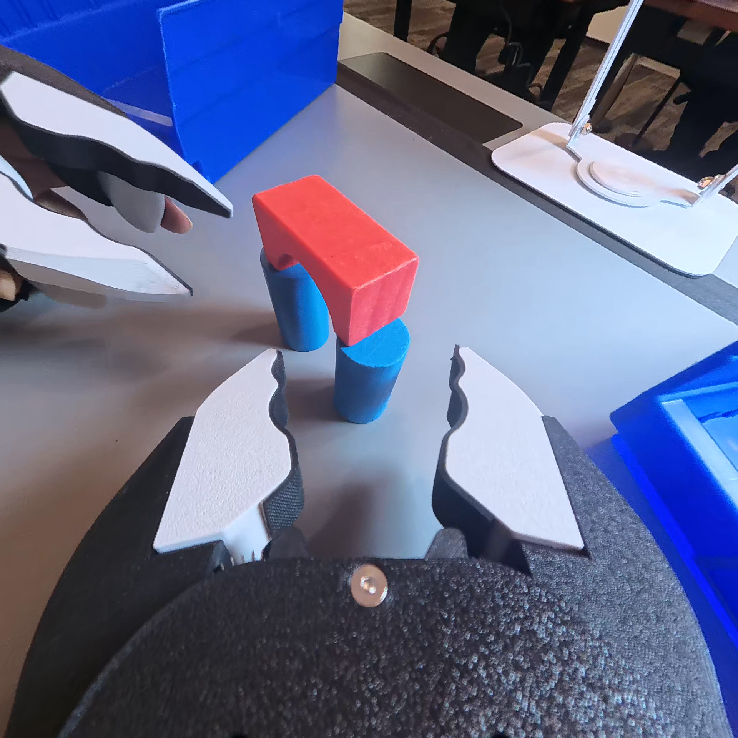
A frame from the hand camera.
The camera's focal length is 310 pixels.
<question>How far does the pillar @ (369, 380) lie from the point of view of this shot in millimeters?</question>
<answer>126 mm</answer>
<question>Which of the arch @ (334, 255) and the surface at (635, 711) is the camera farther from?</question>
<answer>the arch @ (334, 255)</answer>
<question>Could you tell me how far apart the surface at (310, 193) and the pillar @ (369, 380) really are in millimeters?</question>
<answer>76 mm</answer>
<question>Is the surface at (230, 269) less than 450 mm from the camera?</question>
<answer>yes</answer>
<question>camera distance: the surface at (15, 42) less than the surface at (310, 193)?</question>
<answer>no</answer>
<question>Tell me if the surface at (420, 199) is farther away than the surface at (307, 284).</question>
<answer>yes</answer>
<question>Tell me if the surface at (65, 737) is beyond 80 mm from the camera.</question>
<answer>no</answer>
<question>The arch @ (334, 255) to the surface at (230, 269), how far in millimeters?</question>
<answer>147 mm</answer>
